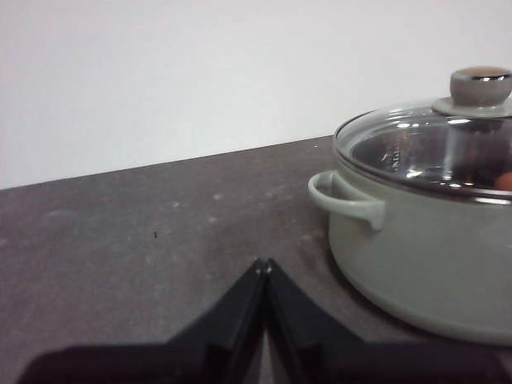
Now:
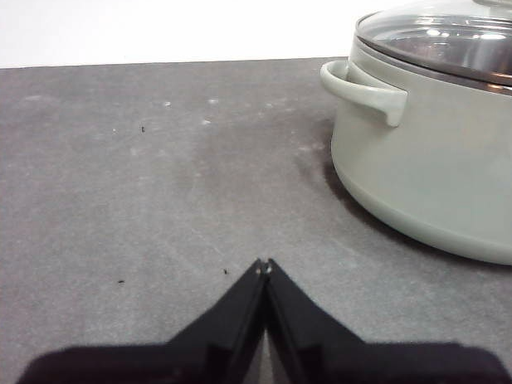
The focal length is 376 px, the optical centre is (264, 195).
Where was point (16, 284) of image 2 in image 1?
out of view
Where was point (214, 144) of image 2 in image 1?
[222, 242]
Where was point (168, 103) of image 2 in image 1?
[176, 203]
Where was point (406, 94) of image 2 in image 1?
[384, 203]
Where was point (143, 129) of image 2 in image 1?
[155, 235]
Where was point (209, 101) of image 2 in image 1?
[214, 197]
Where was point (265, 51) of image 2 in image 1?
[261, 139]
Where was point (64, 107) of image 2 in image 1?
[82, 220]
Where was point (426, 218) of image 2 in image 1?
[424, 311]
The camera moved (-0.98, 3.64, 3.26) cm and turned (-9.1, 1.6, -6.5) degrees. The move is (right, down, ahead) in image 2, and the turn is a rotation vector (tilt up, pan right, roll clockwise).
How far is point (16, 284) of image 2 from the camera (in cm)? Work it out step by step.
In image 1: out of view, so can't triangulate
Depth ~ 26.2 cm
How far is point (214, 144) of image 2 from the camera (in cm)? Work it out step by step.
In image 1: (222, 242)
Lens distortion: small
With the camera's turn undone = (222, 242) rotated by (9.1, -1.6, 6.5) degrees = (210, 177)
Parallax in y = 177 - 144 = 33 px
Pixels from centre = 177 - 195 = -18 px
Depth = (focal length * move down - pixels from centre * move ahead) / parallax = (376 * 3.64 - (-18) * 3.26) / 33 = (1368.64 - (-58.68)) / 33 = 1427.32 / 33 = 43.3 cm
